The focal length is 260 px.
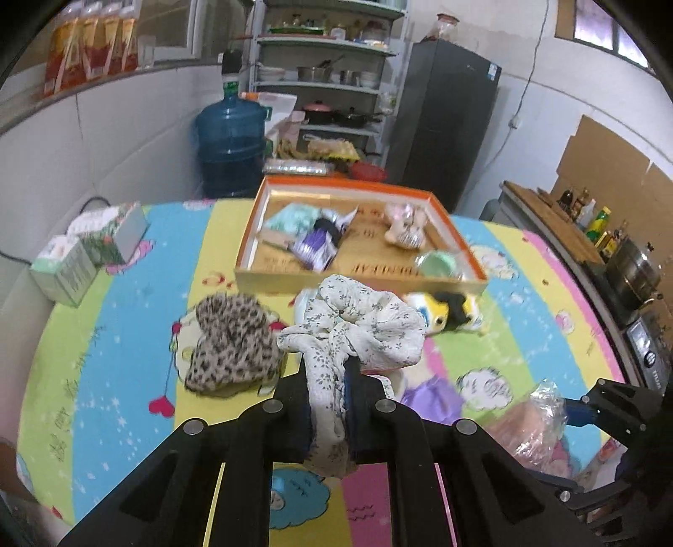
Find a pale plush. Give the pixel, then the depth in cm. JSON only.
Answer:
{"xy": [406, 225], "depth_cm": 32.1}

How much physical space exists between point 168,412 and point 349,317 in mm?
179

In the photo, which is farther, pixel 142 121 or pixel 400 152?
pixel 400 152

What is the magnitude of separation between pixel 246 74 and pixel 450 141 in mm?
1513

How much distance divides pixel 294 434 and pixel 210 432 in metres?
0.03

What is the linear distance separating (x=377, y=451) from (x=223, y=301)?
0.20m

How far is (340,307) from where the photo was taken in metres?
0.12

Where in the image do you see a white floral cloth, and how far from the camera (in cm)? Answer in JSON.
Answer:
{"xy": [358, 324], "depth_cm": 11.5}

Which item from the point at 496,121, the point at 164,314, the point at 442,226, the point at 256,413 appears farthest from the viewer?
the point at 496,121

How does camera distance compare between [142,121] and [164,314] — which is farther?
[142,121]

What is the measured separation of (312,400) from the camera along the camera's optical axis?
0.280ft

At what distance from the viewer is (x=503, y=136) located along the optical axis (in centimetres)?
142.9

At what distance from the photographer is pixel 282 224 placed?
29.8cm

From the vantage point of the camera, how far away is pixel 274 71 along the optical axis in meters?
1.28

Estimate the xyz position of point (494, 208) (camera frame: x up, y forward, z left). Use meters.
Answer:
(0.496, 1.339, -1.015)

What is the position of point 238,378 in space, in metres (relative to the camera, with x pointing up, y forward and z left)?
(-0.066, 0.173, 0.068)

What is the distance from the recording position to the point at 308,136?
1.25 m

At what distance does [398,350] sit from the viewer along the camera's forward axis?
4.29 inches

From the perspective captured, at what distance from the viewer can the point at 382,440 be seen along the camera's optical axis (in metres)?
0.07
